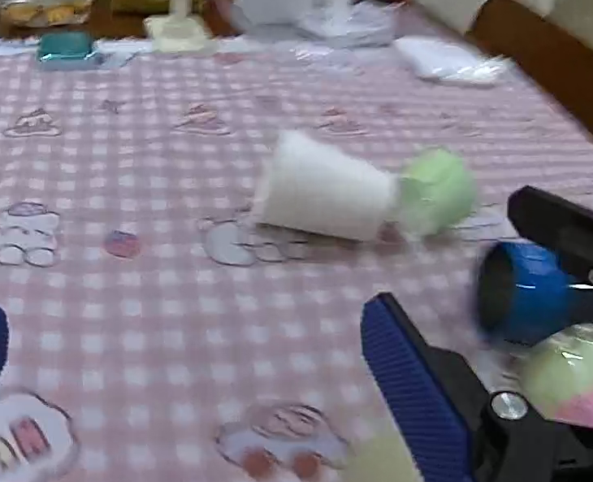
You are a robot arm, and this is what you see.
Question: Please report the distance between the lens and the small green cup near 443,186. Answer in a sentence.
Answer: In camera coordinates, the small green cup near 443,186 has a depth of 365 millimetres.

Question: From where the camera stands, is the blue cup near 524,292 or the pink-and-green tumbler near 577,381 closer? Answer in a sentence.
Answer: For the blue cup near 524,292 versus the pink-and-green tumbler near 577,381, closer to the camera is the pink-and-green tumbler.

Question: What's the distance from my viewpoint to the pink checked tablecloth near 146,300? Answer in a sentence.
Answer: The pink checked tablecloth near 146,300 lies at roughly 299 millimetres from the camera.

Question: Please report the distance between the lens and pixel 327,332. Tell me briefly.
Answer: Looking through the camera, pixel 327,332 is about 313 millimetres away.

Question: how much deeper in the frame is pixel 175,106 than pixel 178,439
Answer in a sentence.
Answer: Measured from the camera, pixel 175,106 sits behind pixel 178,439 by 228 millimetres.

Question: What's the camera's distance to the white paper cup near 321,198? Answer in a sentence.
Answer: The white paper cup near 321,198 is at a depth of 340 millimetres.

